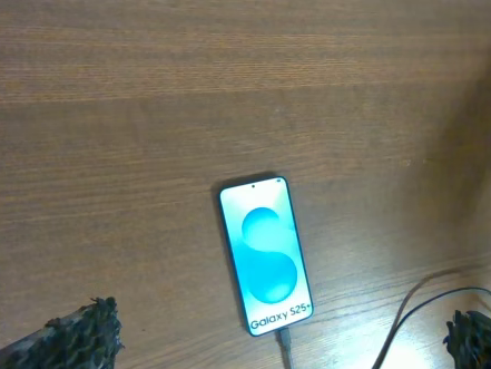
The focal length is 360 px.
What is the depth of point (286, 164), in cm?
40.3
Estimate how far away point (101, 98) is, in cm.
33.6
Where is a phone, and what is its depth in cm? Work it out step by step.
Location: (257, 207)
Endpoints: (251, 183), (282, 327)
Apparent span = sqrt((282 - 251)^2 + (327 - 183)^2) = 147 px
Actual span ≈ 15.6 cm
Depth = focal length * actual span / apparent span = 360 * 15.6 / 147 = 38.2 cm
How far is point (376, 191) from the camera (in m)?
0.45
